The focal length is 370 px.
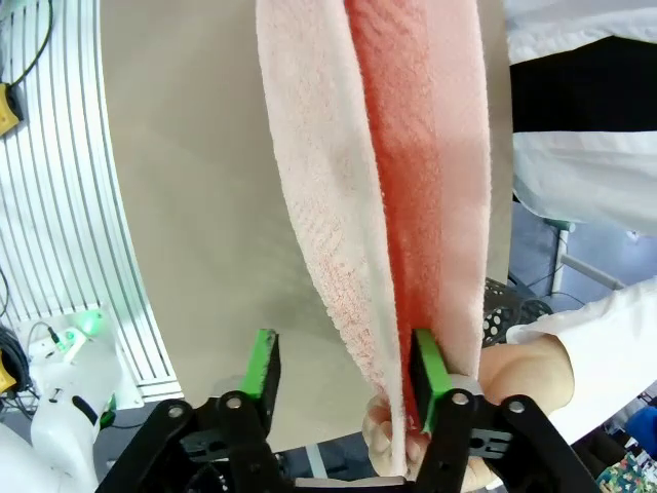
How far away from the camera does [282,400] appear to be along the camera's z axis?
592mm

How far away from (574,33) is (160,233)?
2.066 feet

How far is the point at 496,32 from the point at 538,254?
1608 millimetres

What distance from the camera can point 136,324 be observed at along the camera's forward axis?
626mm

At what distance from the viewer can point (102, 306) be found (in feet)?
1.962

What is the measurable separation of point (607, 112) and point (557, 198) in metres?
0.175

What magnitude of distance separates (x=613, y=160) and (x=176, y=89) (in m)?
0.568

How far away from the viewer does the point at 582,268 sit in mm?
1712

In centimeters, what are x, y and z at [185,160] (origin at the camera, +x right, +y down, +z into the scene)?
(-18.5, -11.7, 43.8)

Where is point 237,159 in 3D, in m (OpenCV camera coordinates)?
(-0.119, -0.119, 0.454)

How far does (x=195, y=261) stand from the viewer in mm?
483

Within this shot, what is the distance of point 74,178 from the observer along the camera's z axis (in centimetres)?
51.9

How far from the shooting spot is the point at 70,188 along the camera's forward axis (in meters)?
0.523

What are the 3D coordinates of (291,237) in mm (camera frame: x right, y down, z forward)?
(-54, -20, 506)

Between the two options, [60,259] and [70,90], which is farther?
[60,259]

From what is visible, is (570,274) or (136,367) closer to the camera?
(136,367)

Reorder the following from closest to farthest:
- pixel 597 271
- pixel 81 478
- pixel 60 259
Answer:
1. pixel 81 478
2. pixel 60 259
3. pixel 597 271

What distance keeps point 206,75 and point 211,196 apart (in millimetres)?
157

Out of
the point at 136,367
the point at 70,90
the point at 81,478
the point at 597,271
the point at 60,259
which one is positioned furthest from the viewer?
the point at 597,271

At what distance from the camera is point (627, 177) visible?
36.2 centimetres

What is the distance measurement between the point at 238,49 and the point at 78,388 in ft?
1.873

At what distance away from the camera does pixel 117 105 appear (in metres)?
0.391

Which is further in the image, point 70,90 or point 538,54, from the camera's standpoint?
point 70,90
